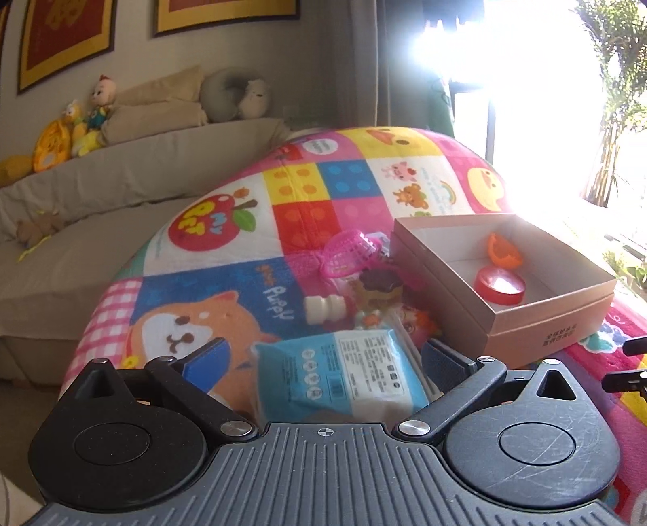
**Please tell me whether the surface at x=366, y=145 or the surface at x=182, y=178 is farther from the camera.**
surface at x=182, y=178

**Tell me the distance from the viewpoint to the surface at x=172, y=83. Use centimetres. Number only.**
101.4

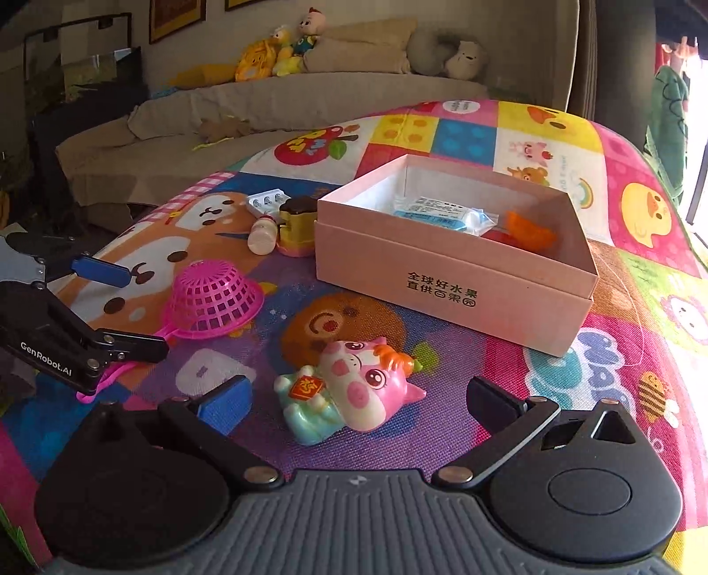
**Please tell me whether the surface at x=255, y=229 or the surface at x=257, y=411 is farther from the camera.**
surface at x=255, y=229

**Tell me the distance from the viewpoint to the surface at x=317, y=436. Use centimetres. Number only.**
12.8

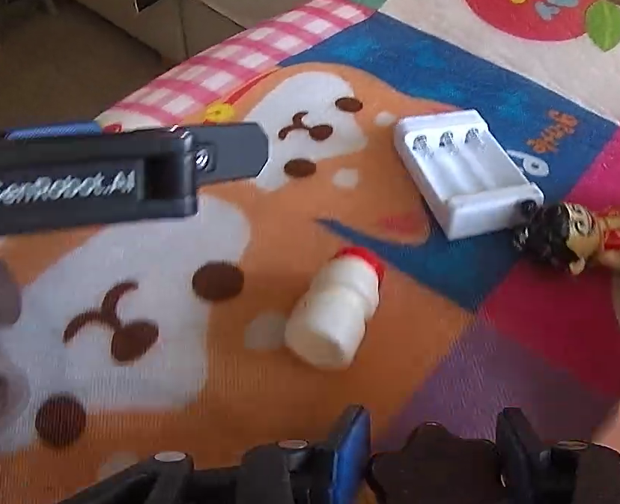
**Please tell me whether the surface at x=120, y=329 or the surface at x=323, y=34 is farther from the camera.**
surface at x=323, y=34

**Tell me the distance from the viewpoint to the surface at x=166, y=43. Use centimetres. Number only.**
128.7

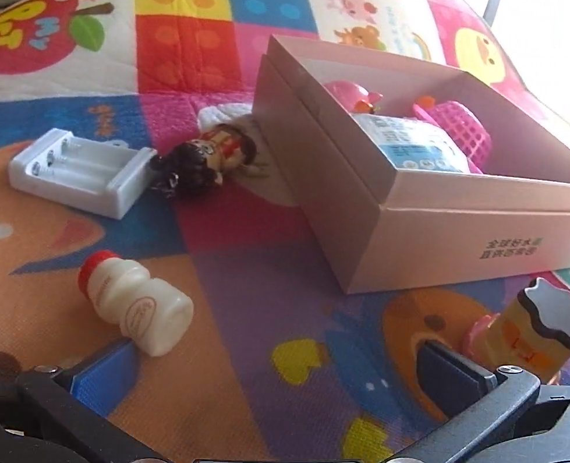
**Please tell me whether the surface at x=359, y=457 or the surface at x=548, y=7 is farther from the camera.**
surface at x=548, y=7

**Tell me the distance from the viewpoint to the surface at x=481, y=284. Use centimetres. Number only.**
23.3

